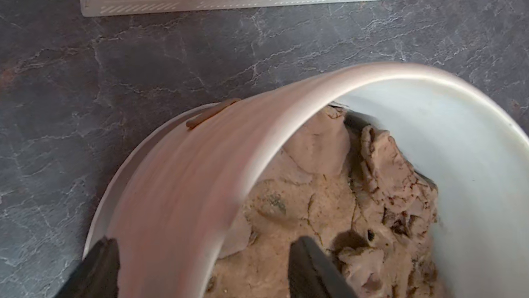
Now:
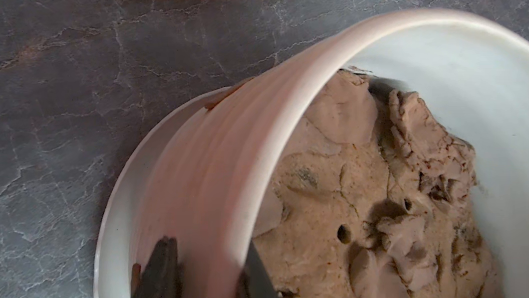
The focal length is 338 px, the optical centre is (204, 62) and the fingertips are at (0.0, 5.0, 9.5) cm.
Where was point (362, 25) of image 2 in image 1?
[340, 74]
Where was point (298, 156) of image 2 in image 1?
[270, 182]
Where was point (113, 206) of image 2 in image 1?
[97, 226]
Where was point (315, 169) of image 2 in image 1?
[286, 196]
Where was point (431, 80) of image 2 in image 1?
[402, 121]
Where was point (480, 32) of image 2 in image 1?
[447, 88]
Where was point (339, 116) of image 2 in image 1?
[313, 147]
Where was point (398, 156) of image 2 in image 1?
[365, 189]
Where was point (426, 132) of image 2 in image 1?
[393, 169]
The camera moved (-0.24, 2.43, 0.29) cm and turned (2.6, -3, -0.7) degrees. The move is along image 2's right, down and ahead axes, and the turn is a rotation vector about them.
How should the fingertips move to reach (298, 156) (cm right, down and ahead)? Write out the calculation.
In image 1: (270, 182)
Lens distortion: small
With the camera's turn undone = (270, 182) rotated by (-2.6, 3, 0.7) degrees = (288, 202)
Shift in y = 202 - 156 = 46 px
Pixels from centre = 202 - 62 = 140 px
Depth = (focal length * move down - pixels from centre * move ahead) / shift = (338 * 2.43 - 140 * 0.29) / 46 = (821.34 - 40.6) / 46 = 780.74 / 46 = 17.0 cm
Right of the camera: about 4.7 cm
Down from the camera: about 4.4 cm
From the fingertips = (right, down, depth) - fingertips = (4.7, 4.4, 17.0) - (0.0, 5.0, 9.5) = (4.7, -0.6, 7.5) cm
Between the fingers? no
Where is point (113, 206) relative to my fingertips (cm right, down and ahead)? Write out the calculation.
In image 1: (97, 226)
Lens distortion: small
With the camera's turn undone = (97, 226) rotated by (-2.6, 3, 0.7) degrees = (112, 241)
Shift in y = 241 - 206 = 35 px
Pixels from centre = 241 - 62 = 179 px
Depth = (focal length * move down - pixels from centre * move ahead) / shift = (338 * 2.43 - 179 * 0.29) / 35 = (821.34 - 51.91) / 35 = 769.43 / 35 = 22.0 cm
Right of the camera: about -5.9 cm
Down from the camera: about 8.7 cm
From the fingertips = (right, down, depth) - fingertips = (-5.9, 8.7, 22.0) - (0.0, 5.0, 9.5) = (-5.9, 3.7, 12.5) cm
Between the fingers? no
